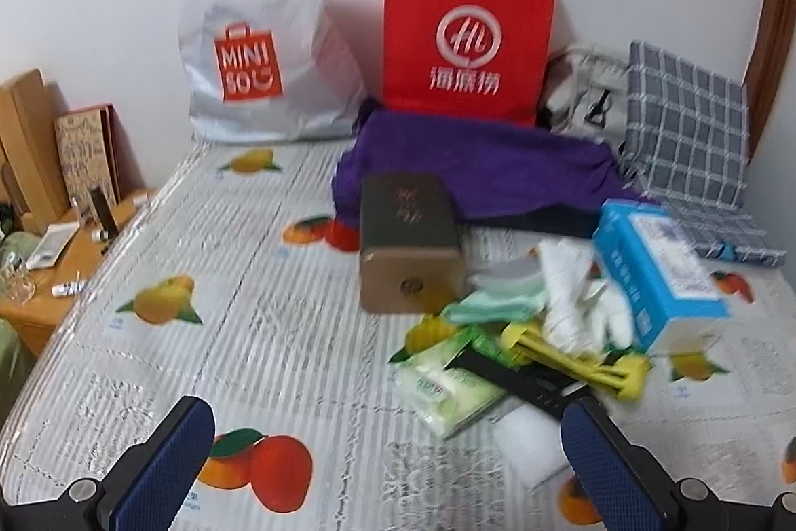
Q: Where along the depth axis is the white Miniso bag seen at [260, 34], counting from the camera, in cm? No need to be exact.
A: 41 centimetres
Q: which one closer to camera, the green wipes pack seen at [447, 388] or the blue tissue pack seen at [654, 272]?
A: the green wipes pack
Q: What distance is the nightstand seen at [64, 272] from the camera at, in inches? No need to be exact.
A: 23 inches
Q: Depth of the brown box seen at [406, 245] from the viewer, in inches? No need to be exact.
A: 12 inches
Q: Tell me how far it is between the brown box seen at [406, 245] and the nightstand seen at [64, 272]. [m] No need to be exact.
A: 0.66 metres
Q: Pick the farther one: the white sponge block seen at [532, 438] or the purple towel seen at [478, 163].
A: the purple towel
